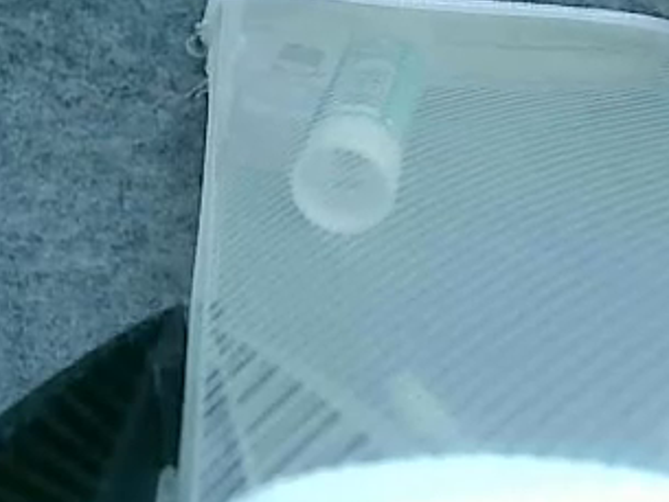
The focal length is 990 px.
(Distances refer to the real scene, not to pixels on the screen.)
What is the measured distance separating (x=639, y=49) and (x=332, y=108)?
0.248ft

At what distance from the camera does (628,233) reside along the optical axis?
24.5 cm

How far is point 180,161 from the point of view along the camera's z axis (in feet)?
0.80

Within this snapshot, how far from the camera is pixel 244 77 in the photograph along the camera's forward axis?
237 mm

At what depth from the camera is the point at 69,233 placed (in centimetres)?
24.3

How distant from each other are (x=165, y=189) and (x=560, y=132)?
0.10 metres

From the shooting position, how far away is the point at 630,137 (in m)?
0.24

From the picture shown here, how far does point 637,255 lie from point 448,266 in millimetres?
44

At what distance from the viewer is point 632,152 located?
0.24m

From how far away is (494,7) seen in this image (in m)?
0.24

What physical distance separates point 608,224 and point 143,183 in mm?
113

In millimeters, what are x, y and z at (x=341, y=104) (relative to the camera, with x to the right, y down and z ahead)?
(2, -35, 234)

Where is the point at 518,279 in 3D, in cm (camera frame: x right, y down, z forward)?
(4.4, 0.7, 24.5)

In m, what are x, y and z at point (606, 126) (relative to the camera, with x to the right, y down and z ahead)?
(0.064, -0.030, 0.243)

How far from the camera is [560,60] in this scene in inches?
9.53

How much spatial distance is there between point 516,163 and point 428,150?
0.068 ft

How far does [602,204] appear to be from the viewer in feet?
0.80

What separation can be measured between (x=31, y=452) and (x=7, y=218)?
0.482 feet
